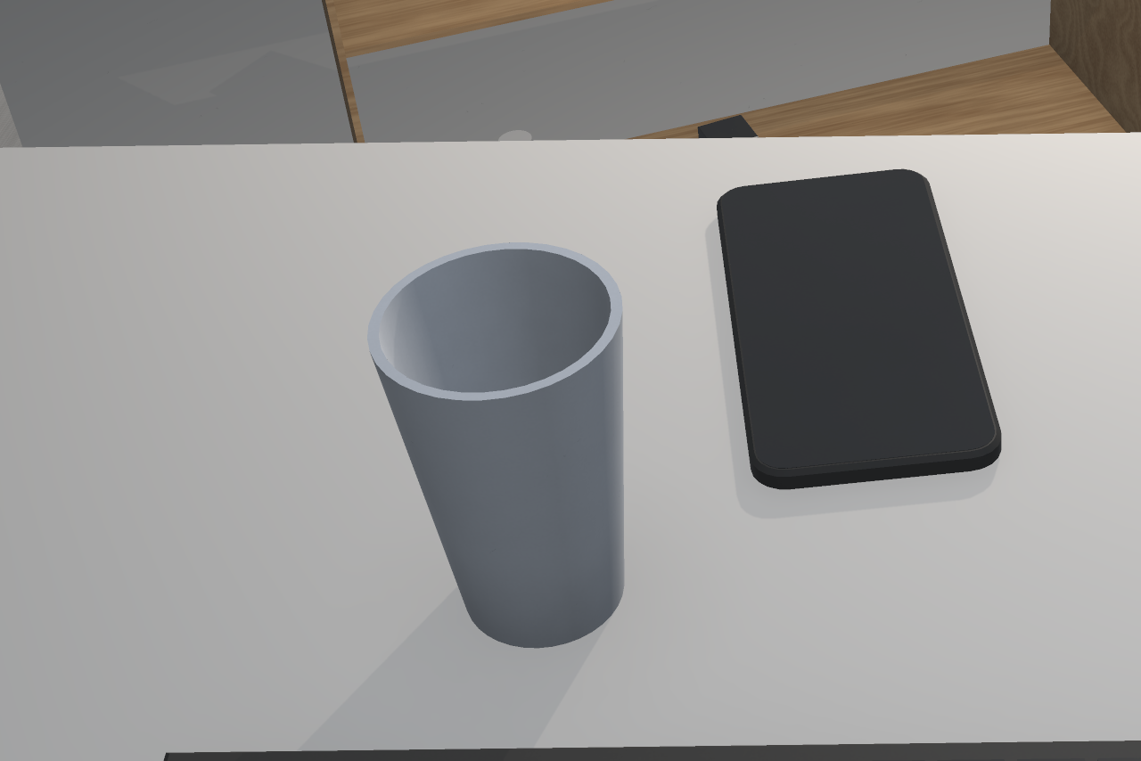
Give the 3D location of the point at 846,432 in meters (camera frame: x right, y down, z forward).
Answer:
(0.083, 0.016, 0.584)

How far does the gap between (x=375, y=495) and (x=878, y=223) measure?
0.199 metres

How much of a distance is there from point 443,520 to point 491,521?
0.060ft

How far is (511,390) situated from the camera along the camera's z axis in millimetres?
474

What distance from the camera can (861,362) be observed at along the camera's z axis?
0.608 meters

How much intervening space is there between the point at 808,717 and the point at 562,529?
81mm

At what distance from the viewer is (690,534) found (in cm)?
57.0

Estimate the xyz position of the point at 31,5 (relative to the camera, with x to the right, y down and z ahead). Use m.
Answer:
(-0.639, -0.444, 2.307)

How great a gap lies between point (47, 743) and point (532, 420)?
0.172 m

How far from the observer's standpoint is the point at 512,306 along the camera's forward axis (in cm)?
53.1

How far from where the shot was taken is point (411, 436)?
1.633 ft

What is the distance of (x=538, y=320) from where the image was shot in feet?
1.745

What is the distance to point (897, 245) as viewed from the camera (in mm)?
654

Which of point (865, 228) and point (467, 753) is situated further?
point (865, 228)

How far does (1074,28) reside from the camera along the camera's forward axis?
73.77 inches

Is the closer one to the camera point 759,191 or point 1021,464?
point 1021,464

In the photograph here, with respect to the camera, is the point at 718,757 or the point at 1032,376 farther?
the point at 1032,376
